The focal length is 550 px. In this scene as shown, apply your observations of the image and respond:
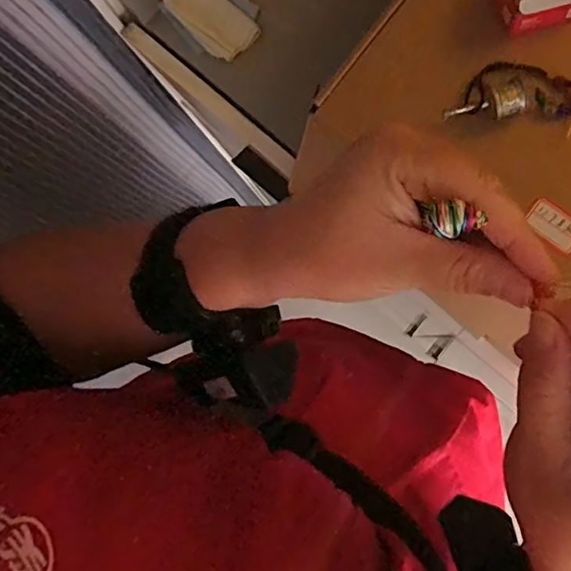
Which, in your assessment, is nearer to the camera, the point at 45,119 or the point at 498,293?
the point at 498,293

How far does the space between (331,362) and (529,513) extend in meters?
0.22

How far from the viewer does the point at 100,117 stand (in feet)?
1.80

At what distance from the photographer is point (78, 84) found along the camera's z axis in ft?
1.69

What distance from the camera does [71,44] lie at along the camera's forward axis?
481mm

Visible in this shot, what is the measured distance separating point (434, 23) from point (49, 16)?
1.069 ft

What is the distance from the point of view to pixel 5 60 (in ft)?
1.50

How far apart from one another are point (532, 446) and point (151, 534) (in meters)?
0.17

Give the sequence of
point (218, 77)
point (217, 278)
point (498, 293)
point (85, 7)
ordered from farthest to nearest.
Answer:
point (218, 77) → point (85, 7) → point (217, 278) → point (498, 293)

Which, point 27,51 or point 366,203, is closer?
point 366,203

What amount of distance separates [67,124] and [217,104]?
14.0 cm

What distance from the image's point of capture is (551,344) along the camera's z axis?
18.9cm

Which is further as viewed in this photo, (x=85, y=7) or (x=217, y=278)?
(x=85, y=7)

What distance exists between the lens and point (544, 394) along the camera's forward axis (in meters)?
0.19

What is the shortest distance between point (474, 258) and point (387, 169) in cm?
4.7

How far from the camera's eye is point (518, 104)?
12.39 inches

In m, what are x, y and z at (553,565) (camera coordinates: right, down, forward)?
(0.104, 0.107, 0.217)

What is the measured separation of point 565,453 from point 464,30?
39.9 centimetres

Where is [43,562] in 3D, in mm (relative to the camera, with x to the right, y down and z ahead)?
(-73, 85, 202)

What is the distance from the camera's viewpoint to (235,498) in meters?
0.28

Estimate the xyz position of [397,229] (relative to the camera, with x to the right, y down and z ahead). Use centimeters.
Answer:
(4.4, -2.2, 20.6)

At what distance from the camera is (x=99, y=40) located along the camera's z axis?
492mm

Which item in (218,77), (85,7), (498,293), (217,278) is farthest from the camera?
(218,77)
